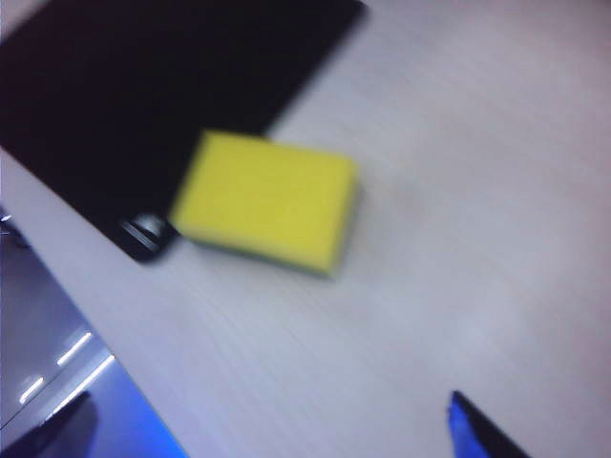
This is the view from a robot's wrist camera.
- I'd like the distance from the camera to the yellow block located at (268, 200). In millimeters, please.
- 257 mm
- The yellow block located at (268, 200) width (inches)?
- 2.8 in
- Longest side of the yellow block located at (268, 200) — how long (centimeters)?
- 10.7 cm
